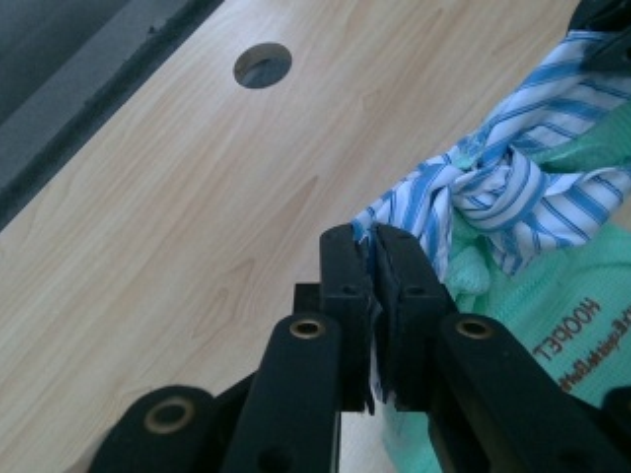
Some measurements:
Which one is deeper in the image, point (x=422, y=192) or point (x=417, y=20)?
point (x=417, y=20)

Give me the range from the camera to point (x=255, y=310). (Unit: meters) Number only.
0.266

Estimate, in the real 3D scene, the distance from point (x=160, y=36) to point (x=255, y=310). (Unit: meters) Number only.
1.173

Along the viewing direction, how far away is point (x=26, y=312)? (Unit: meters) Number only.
0.295

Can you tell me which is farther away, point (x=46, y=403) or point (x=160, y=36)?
point (x=160, y=36)

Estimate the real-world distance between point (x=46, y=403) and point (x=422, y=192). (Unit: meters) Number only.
0.282

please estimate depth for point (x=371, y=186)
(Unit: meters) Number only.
0.284

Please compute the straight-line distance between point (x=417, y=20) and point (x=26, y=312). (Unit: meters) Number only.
0.358

